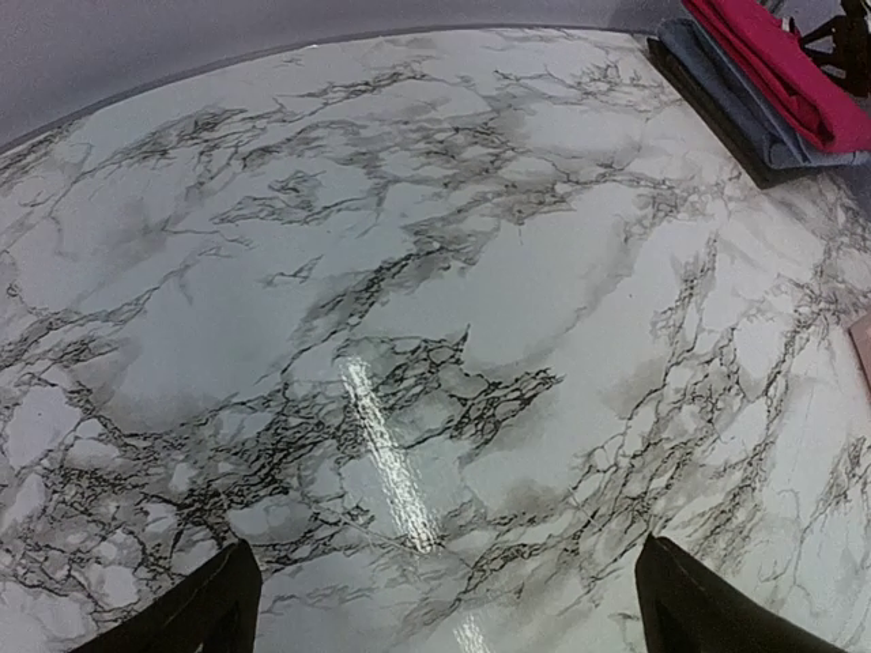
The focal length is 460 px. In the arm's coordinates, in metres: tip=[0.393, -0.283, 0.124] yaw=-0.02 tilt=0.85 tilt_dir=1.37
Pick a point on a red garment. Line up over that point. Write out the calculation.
Red garment: at (814, 105)
Going straight down, the gripper lands at: (402, 546)
Gap right in the picture ~ 0.327 m
Gap up in the picture ~ 0.294 m
Picture right, in the arm's axes = (cos(yaw), sin(yaw)) = (cos(-0.02), sin(-0.02)) = (1.000, -0.020)
Picture up, in the arm's axes = (-sin(yaw), cos(yaw)) = (0.020, 1.000)
Move = gap right * picture right + gap up * picture up = 0.327 * (1.000, -0.020) + 0.294 * (0.020, 1.000) = (0.333, 0.287) m
Target = tip + move = (0.393, -0.283) + (0.333, 0.287) = (0.726, 0.004) m
Distance to move = sqrt(0.333**2 + 0.287**2) = 0.440 m
Lined up to begin with (within 0.02 m)? 0.440 >= 0.02, so no
